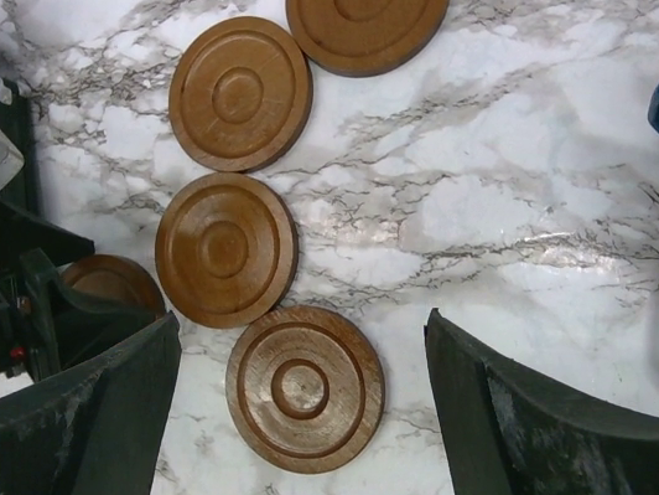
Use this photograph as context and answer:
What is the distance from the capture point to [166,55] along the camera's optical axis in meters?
0.38

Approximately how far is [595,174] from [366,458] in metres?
0.22

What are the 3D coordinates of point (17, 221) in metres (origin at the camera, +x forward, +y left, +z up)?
(0.323, 0.210, 0.018)

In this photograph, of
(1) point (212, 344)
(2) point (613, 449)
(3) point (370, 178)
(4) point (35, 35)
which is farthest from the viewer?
(4) point (35, 35)

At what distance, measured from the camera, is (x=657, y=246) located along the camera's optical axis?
0.885 feet

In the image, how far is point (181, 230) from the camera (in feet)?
1.15

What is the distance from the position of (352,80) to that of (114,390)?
27.6 centimetres

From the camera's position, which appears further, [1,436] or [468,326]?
[468,326]

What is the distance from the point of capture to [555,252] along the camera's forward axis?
28.5 centimetres

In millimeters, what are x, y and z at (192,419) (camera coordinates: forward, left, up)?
(350, 101, -127)

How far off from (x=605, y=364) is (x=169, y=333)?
0.808 feet

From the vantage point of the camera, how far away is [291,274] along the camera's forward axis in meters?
0.33

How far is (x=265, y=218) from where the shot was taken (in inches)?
13.04

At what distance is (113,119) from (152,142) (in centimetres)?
4.4

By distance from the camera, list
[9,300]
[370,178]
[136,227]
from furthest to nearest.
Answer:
[136,227], [370,178], [9,300]

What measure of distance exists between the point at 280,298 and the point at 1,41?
0.35 meters

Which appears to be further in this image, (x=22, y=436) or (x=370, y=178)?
(x=370, y=178)

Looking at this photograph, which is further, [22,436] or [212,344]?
[212,344]

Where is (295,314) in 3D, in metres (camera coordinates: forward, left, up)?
(0.321, 0.023, -0.044)

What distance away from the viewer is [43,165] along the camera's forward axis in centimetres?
40.7

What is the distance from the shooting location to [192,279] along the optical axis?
0.35 m

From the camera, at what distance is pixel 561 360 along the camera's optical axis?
280mm

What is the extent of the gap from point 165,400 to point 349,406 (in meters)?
0.19
